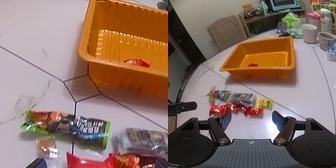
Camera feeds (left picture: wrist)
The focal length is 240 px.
What's the z-distance of the spot at <133, 152> from the camera?

27.9 cm

Is the spot at <143, 81> more in the foreground than the spot at <129, 130>? Yes or no?

no

Estimate the distance between the camera and the spot at <14, 147>.

28.9 cm

If I'm looking through this camera, how far away is the spot at <21, 41>?

43.6 cm

Could you estimate how far the spot at <3, 67> is from the camera?

38.4 cm

For the log: distance between the spot at <21, 41> and the spot at <53, 29>?

7.7 cm

The spot at <53, 29> closer than 120 cm to the lens? Yes or no?

yes

Please determine how far apart the spot at <129, 130> and the spot at <143, 81> are.

9.1 cm

